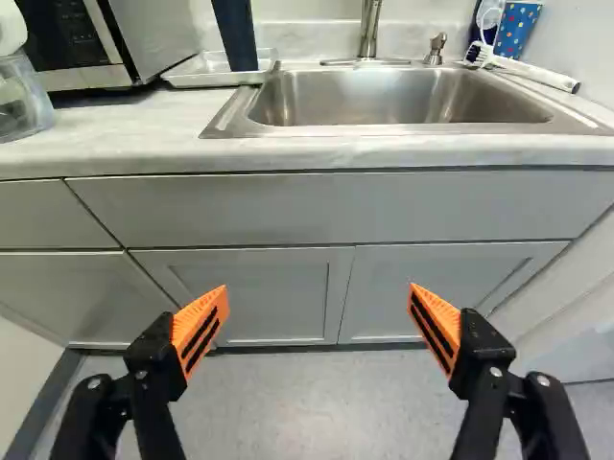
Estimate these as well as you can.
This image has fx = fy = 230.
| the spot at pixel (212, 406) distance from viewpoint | 78.7 centimetres |
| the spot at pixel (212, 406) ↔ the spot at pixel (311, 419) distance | 34.4 centimetres |
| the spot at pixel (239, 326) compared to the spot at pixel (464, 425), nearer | the spot at pixel (464, 425) |
